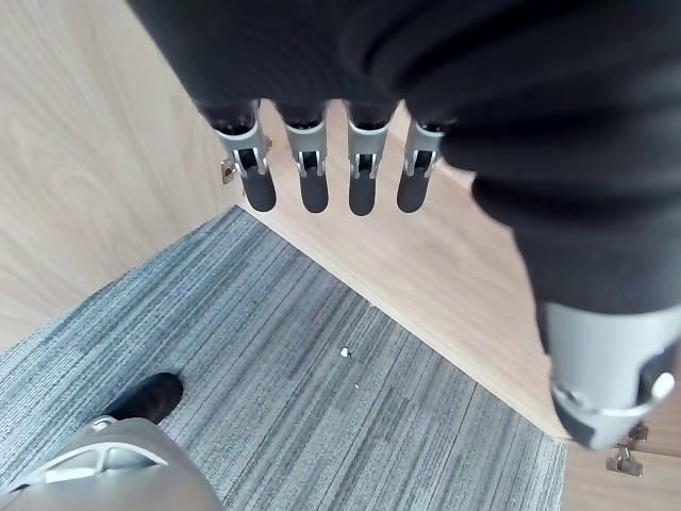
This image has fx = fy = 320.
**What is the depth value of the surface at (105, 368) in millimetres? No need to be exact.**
511 millimeters

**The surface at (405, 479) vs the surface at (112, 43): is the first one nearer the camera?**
no

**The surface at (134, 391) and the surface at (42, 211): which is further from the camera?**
the surface at (134, 391)

